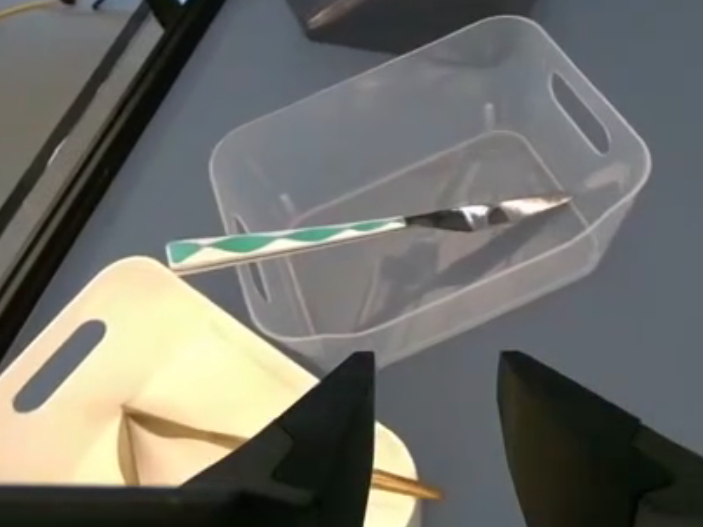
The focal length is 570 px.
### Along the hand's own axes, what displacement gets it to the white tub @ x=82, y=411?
Left 17.5 cm, down 11.9 cm, forward 16.6 cm.

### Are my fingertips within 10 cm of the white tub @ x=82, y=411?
No.

